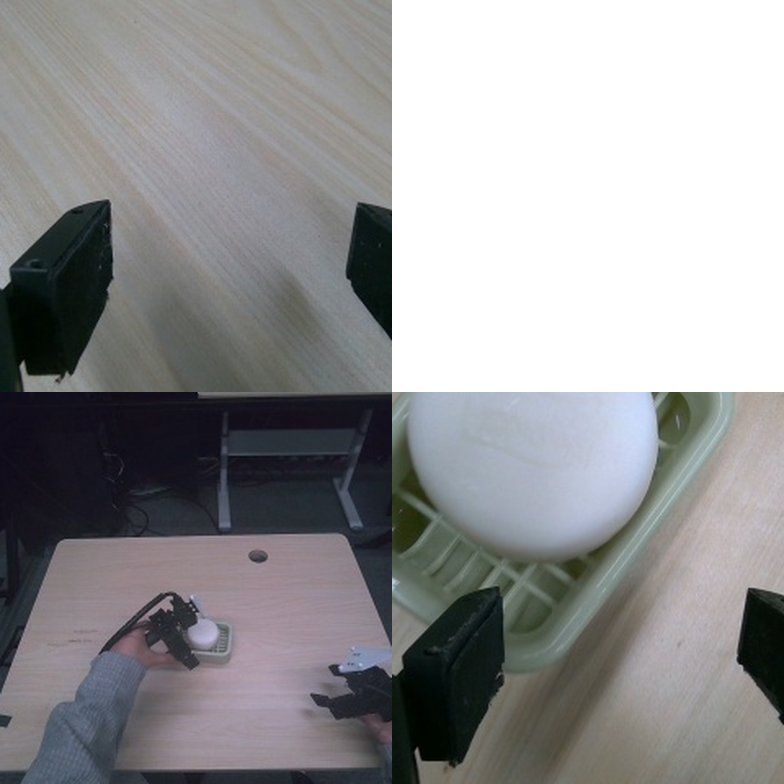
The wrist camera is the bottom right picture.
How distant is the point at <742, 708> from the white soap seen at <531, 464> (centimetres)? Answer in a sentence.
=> The white soap seen at <531, 464> and the point at <742, 708> are 12.7 cm apart.
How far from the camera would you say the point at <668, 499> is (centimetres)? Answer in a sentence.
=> The range from the camera to the point at <668, 499> is 12.2 cm.
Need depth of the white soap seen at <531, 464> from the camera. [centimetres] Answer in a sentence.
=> The camera is separated from the white soap seen at <531, 464> by 9.6 cm.
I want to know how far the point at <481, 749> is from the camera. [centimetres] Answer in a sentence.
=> The point at <481, 749> lies at roughly 13.9 cm from the camera.
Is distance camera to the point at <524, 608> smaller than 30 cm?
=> Yes.
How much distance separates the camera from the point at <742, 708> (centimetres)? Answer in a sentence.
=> The depth of the point at <742, 708> is 14.7 cm.
